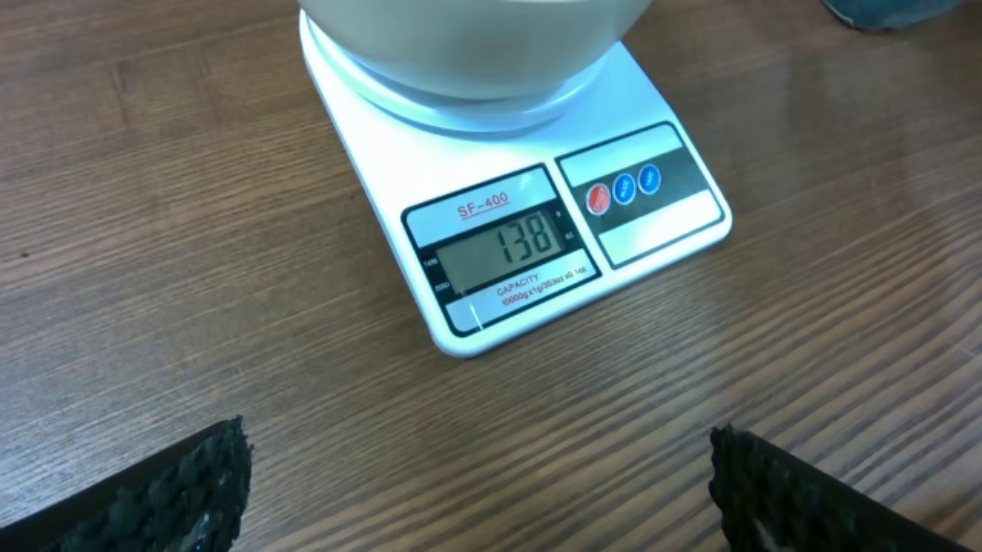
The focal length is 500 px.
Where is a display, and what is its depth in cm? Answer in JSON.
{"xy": [507, 247], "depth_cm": 20.1}
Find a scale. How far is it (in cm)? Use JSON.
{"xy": [543, 197], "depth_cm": 21.1}
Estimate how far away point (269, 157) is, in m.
0.220
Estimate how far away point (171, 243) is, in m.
0.197
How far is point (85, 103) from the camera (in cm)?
21.4
